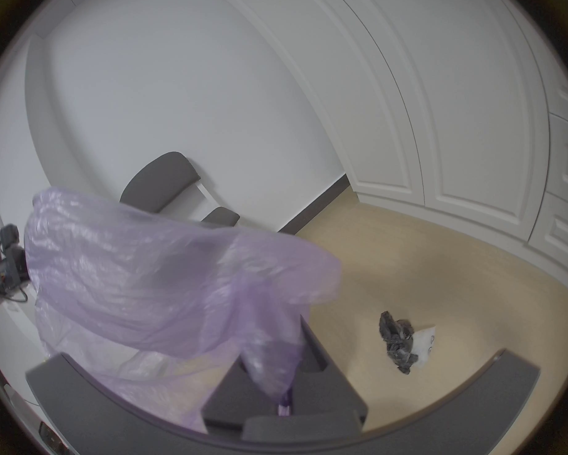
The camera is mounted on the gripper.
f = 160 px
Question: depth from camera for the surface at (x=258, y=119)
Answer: The depth of the surface at (x=258, y=119) is 724 millimetres.

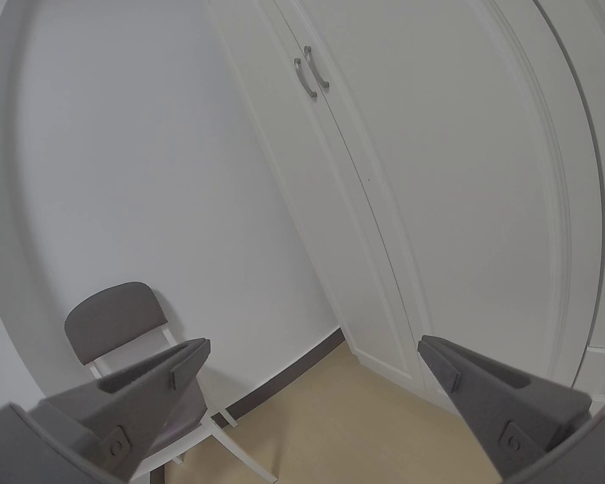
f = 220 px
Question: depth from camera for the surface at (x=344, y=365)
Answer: The depth of the surface at (x=344, y=365) is 985 millimetres.

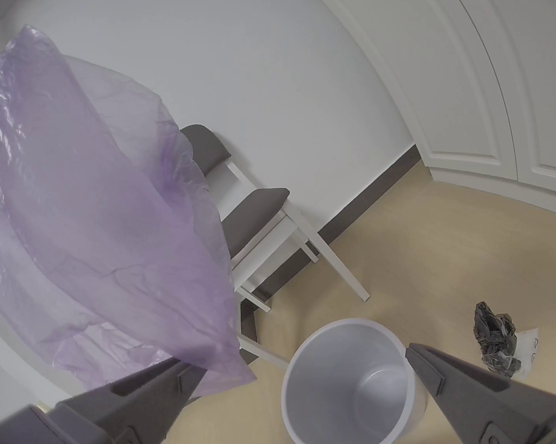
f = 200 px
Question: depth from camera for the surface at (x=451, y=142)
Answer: The depth of the surface at (x=451, y=142) is 509 millimetres.

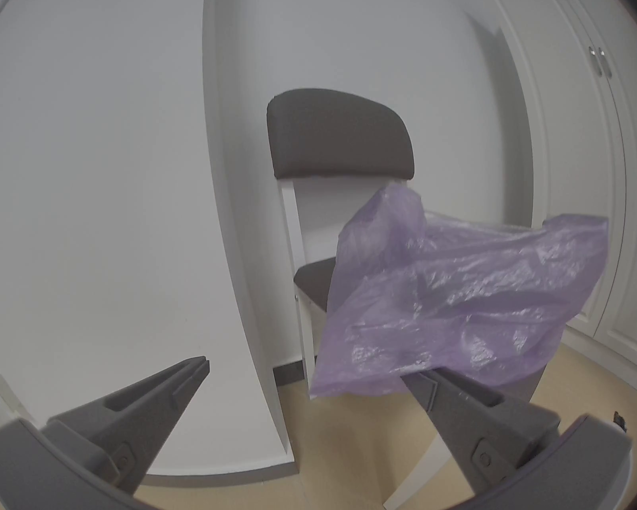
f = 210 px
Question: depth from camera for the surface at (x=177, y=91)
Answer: The depth of the surface at (x=177, y=91) is 133 millimetres.

